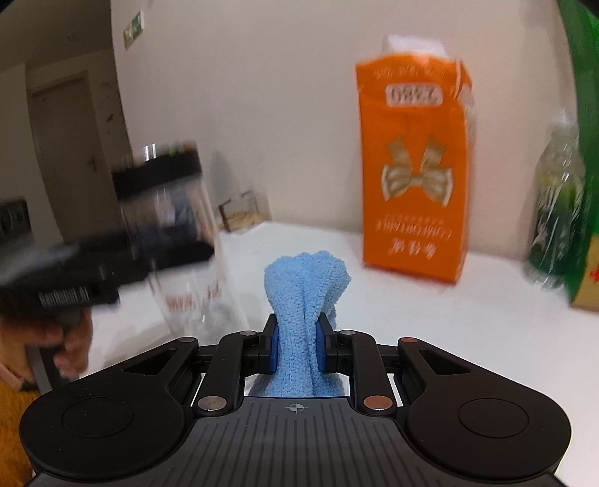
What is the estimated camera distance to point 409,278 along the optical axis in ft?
1.14

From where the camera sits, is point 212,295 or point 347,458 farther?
point 212,295

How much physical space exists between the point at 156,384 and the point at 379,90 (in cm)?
34.5

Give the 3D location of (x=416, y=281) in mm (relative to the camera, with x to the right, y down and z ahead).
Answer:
(156, 32, 338)

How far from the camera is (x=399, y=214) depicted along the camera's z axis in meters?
0.32

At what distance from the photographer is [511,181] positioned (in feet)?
0.96

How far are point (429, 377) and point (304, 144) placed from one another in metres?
0.48

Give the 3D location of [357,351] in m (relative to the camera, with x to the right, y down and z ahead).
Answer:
(0.019, 0.029, 0.083)

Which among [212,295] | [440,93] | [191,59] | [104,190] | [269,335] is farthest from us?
[104,190]

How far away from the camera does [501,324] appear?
0.785 feet

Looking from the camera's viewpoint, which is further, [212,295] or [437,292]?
[437,292]

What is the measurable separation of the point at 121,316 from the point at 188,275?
312mm

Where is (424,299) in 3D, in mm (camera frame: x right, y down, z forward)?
(152, 50, 305)

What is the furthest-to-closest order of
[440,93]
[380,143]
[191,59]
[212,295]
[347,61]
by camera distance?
1. [191,59]
2. [347,61]
3. [380,143]
4. [440,93]
5. [212,295]

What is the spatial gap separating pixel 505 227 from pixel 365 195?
221 millimetres

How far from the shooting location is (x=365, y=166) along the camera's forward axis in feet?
1.08

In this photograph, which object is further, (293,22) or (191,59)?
(191,59)

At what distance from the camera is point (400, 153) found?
0.30m

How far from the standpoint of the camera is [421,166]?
0.944 ft

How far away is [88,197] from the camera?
237.8 centimetres

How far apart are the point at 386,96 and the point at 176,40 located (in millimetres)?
623

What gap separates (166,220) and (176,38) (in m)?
0.71

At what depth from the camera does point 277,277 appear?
147 mm
